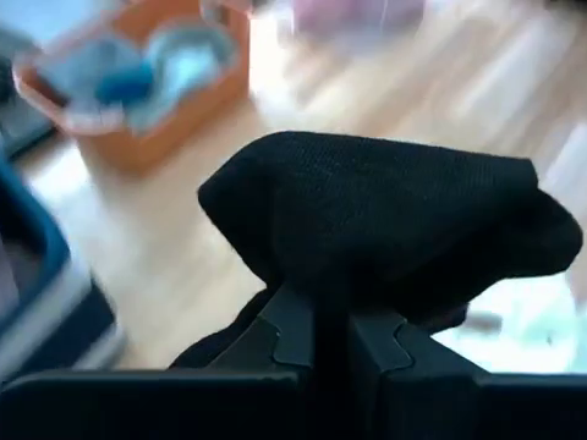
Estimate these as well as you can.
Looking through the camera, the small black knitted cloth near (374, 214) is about 97mm away.
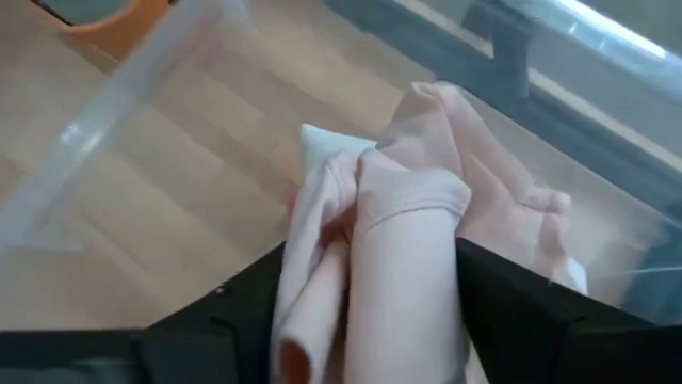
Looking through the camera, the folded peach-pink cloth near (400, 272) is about 83mm away.
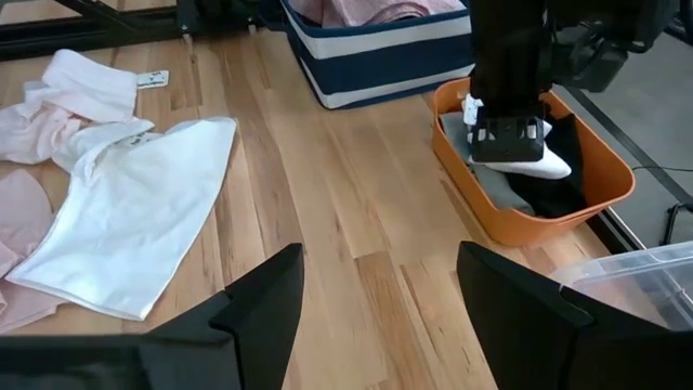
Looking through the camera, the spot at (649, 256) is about 220mm away.
